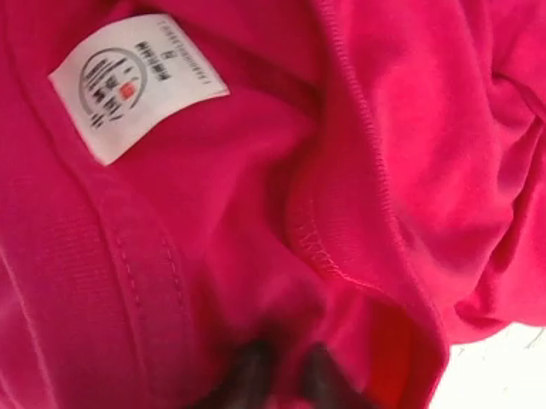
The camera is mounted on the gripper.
Which half of the frame is the worse place to drop a tool that must not touch the part of the red cloth at [454, 127], left or right?
A. left B. right
B

Suppose the image were accidentally flipped top-to-bottom. On which side of centre would the red cloth at [454, 127] then be, right or left?
A. right B. left
A

